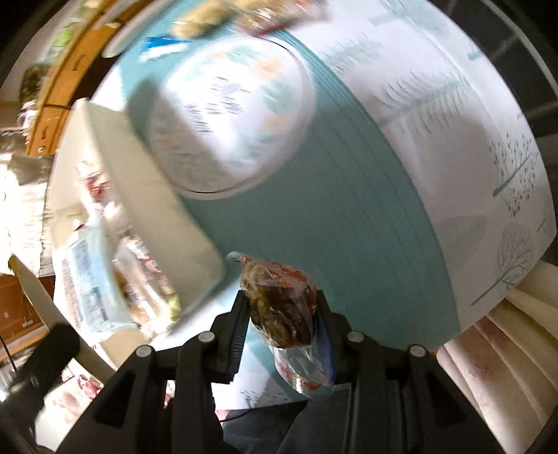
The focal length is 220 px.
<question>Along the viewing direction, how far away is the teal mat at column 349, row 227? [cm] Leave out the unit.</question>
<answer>20.0</answer>
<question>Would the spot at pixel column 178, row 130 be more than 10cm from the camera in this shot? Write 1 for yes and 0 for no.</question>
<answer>1</answer>
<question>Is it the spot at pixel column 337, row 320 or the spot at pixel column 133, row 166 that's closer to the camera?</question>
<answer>spot at pixel column 337, row 320</answer>
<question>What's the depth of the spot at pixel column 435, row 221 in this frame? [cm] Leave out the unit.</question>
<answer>17.7</answer>
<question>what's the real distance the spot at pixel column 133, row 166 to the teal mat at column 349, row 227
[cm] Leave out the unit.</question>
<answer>25.3</answer>
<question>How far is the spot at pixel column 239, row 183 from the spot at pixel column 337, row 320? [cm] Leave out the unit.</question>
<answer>17.5</answer>
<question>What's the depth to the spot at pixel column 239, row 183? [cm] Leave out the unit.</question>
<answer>21.9</answer>
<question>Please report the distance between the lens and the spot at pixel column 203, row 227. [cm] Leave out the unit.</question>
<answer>23.6</answer>
